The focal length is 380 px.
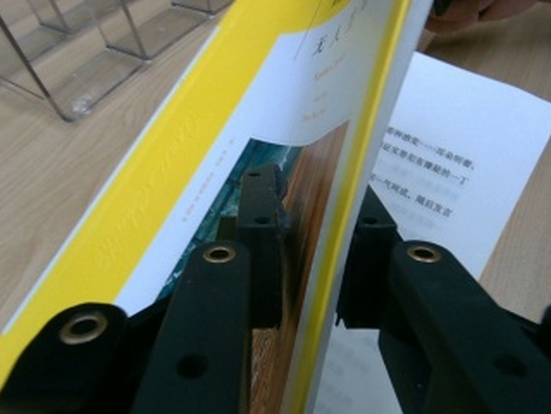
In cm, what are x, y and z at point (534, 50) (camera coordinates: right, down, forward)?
(19.0, -11.4, 27.2)

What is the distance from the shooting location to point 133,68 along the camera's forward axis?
29.6 centimetres

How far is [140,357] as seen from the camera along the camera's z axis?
6.5 centimetres

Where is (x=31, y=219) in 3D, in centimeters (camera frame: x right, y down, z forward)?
(-14.2, 0.8, 21.6)

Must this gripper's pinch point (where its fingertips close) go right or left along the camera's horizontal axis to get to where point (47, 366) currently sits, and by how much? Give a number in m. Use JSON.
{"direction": "left", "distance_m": 0.042}

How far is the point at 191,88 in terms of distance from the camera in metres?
0.168

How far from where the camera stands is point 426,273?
0.230 feet

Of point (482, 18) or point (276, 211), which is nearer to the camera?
point (276, 211)

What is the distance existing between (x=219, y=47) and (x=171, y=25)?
0.198 m

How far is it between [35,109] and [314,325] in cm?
29.0

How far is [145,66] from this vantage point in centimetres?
29.9

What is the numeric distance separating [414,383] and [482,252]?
136 mm

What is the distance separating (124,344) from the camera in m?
0.060

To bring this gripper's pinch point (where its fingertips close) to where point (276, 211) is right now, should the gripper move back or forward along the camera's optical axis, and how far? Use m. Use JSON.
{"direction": "back", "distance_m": 0.019}

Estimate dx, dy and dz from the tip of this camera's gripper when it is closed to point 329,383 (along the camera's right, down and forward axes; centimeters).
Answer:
(1.3, 7.1, 4.3)

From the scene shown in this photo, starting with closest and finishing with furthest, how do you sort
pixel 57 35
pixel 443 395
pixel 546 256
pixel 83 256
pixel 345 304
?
pixel 443 395 → pixel 345 304 → pixel 83 256 → pixel 546 256 → pixel 57 35

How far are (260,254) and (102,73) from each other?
27.6 centimetres

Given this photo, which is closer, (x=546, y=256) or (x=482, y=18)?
(x=546, y=256)

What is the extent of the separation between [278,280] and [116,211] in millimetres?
92

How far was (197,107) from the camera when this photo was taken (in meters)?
0.166

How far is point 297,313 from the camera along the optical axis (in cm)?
8.6

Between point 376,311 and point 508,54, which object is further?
point 508,54

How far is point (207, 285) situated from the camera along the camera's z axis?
68 mm

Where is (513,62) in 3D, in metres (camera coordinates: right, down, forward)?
(0.171, -0.103, 0.266)

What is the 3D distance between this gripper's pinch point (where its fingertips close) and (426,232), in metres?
0.100

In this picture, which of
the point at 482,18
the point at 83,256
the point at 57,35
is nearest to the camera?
the point at 83,256
